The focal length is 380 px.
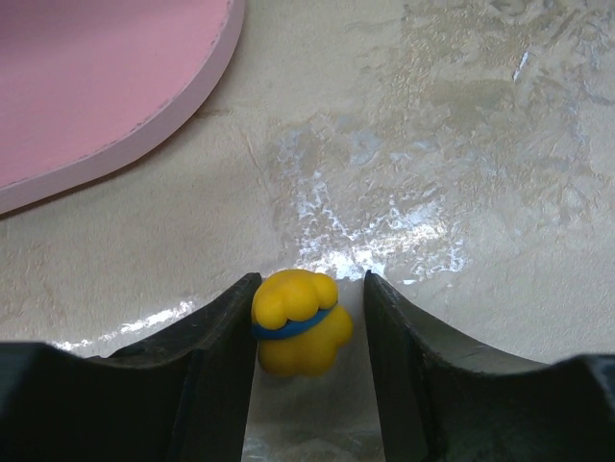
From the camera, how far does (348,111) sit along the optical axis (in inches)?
6.63

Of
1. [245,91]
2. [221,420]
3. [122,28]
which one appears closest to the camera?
[221,420]

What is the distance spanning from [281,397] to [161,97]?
0.121 meters

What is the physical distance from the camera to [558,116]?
16.7 cm

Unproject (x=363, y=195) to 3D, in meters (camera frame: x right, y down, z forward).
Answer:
(0.020, -0.017, 0.160)

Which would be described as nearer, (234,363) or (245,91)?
(234,363)

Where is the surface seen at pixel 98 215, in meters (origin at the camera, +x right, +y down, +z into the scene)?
(-0.092, -0.009, 0.160)

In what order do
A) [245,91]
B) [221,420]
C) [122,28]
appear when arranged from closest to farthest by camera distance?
[221,420], [122,28], [245,91]

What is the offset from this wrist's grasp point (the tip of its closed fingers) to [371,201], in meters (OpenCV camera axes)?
(0.025, -0.033, 0.010)

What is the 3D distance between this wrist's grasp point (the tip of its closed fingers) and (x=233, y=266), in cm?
3.3

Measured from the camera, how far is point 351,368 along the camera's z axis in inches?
5.76

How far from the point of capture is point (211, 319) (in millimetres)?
96

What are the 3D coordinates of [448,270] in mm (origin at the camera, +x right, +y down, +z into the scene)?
(54, 14, 153)

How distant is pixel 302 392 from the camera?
14.5 centimetres

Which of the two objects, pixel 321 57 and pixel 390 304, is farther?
pixel 321 57

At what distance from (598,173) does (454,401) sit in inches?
6.14

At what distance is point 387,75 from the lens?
17.2 cm

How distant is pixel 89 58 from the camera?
0.142 metres

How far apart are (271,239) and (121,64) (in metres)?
0.087

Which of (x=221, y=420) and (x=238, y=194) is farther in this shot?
(x=238, y=194)

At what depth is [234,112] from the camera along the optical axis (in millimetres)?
169

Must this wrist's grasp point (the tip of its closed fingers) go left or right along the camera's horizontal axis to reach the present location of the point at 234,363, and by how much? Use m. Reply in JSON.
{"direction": "left", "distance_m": 0.020}

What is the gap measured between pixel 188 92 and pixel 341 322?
0.103 metres

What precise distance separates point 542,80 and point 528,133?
0.091 feet

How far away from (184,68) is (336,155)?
0.226ft

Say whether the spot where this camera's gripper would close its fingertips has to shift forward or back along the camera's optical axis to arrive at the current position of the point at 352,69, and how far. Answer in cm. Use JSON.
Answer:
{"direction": "forward", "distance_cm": 2.3}

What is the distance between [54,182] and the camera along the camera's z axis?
14.1 cm
